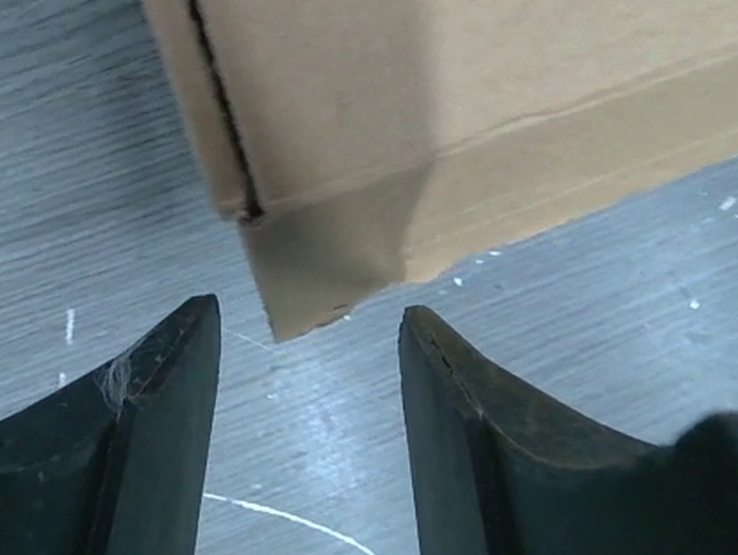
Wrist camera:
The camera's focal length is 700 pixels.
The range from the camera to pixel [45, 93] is 0.140 meters.
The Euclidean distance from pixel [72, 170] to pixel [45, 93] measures 0.018 meters.
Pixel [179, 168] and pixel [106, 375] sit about 0.073 meters from each other.
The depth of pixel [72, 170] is 0.151 meters.
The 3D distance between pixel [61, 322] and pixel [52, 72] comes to 0.063 meters.
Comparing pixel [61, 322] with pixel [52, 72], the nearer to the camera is pixel [52, 72].
